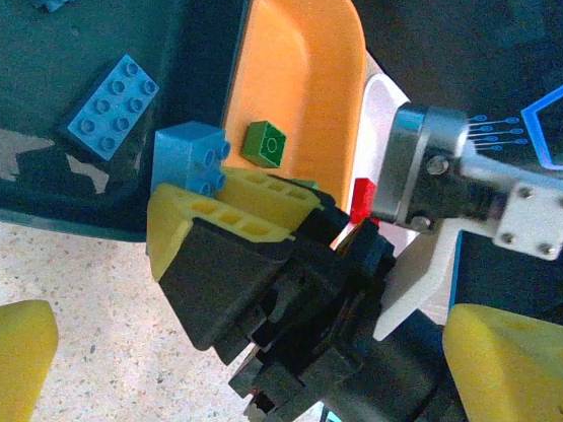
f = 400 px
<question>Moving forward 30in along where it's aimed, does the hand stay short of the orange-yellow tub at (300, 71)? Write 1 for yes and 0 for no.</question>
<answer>0</answer>
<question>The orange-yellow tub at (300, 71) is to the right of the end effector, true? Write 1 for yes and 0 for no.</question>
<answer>1</answer>
